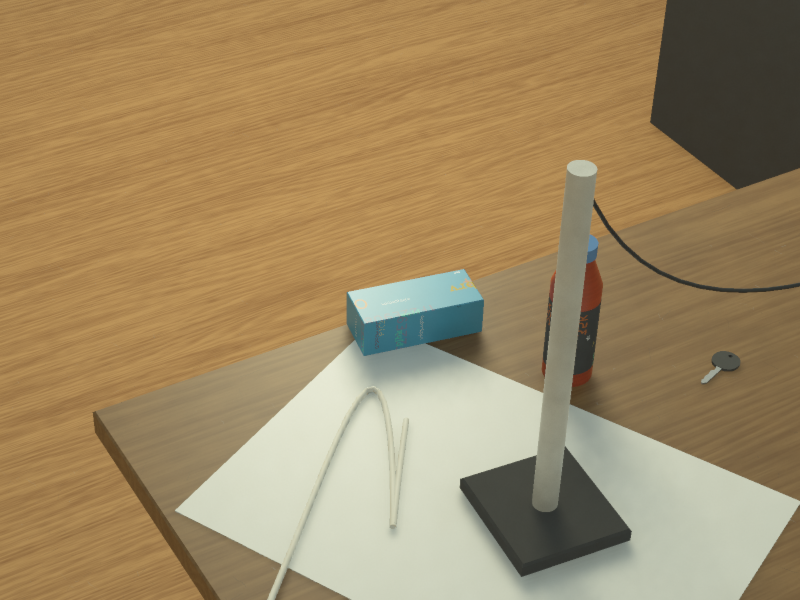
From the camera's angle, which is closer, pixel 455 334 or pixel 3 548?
pixel 455 334

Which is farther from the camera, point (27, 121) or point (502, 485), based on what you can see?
point (27, 121)

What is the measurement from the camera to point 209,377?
157.6cm

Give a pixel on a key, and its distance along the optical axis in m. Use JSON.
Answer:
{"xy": [722, 364], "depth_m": 1.606}

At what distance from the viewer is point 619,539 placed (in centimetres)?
141.3

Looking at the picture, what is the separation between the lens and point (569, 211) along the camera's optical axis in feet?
4.064

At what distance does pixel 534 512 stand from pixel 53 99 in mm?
2441

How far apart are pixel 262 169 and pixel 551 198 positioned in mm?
589

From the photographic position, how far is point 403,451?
1495 mm

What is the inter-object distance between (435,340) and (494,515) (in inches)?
9.90

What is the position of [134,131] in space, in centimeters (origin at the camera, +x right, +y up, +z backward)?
(-55.6, 35.3, -353.6)

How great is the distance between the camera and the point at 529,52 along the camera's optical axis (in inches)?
151.30

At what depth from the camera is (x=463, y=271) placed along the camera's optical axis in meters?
1.648

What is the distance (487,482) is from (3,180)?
7.059 feet

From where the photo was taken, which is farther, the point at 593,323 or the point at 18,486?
the point at 18,486

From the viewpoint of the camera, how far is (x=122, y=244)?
322.1cm

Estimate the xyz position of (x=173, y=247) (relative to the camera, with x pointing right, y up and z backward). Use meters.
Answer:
(-0.432, 0.100, -3.218)

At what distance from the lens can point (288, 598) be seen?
1.364 meters
